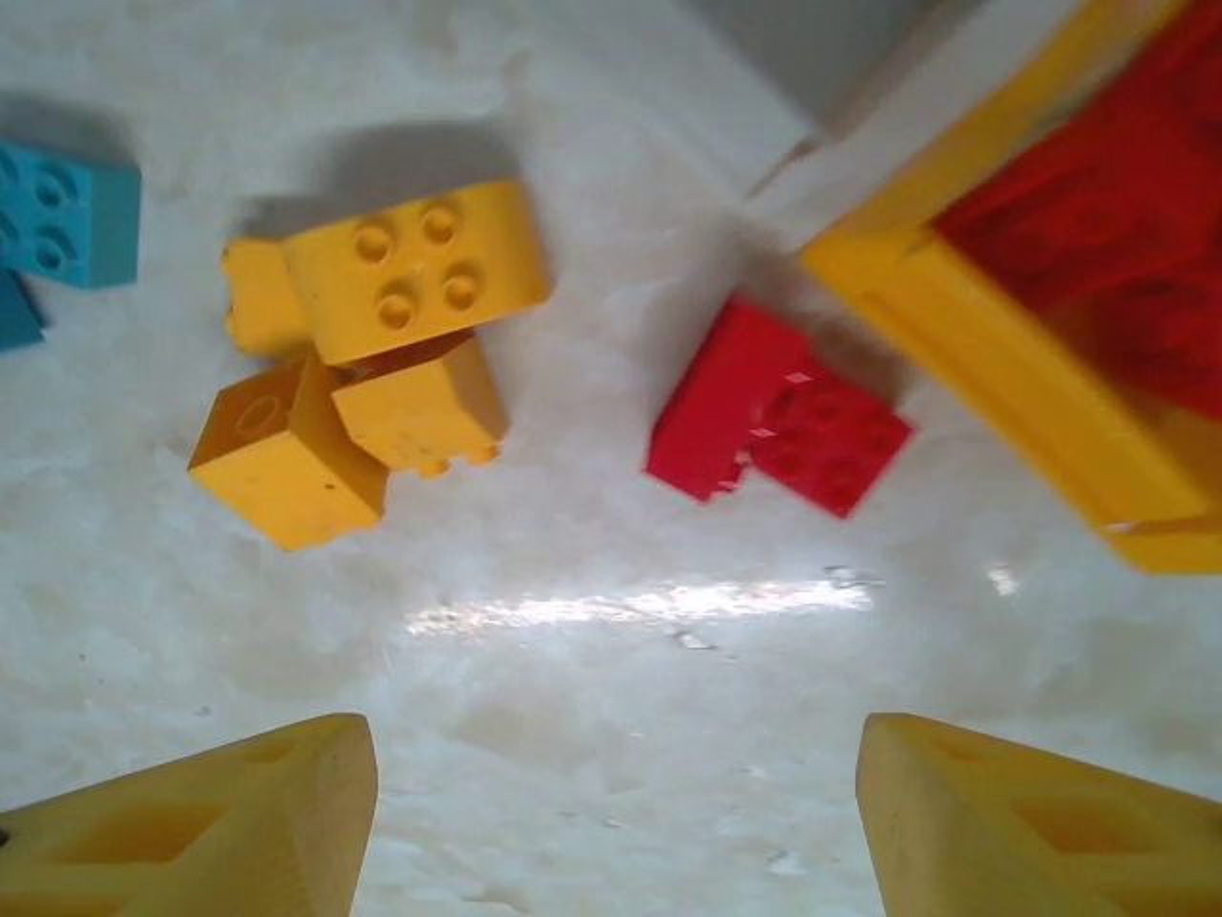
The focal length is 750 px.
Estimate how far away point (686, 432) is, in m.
0.183
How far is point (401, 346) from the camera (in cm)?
19.8
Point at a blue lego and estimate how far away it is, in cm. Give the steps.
Position in the image: (69, 209)
Edges: (65, 281), (71, 155)
Size in the image = √((71 − 65)² + (281 − 155)²) = 126 px
Actual size ≈ 3.2 cm
Depth = focal length × actual size ÷ size in the image = 750 × 3.2 ÷ 126 = 19.0 cm
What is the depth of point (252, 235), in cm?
21.0
